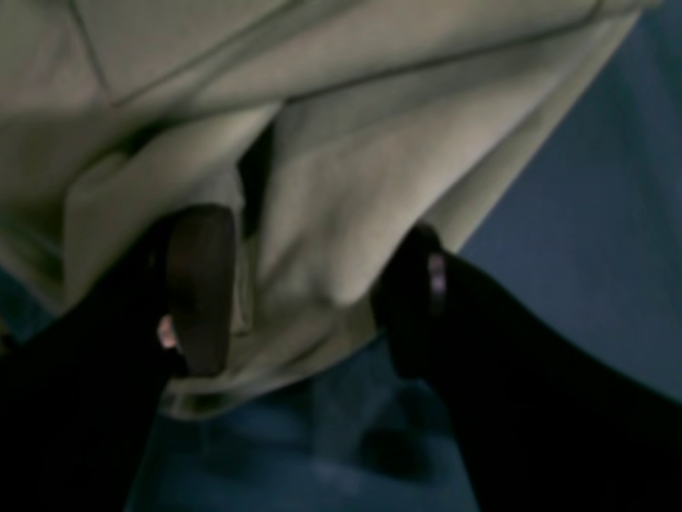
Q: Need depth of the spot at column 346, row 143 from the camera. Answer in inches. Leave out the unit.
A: 3.7
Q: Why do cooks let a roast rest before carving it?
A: So it keeps its juices
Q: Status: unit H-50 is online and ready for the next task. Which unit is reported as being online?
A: H-50
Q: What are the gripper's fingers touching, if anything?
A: A piece of crumpled fabric
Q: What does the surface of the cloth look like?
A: It is mostly plain, with folds, creases and a few thin seam-like lines.
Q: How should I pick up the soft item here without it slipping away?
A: Pinch a fold and lift slowly
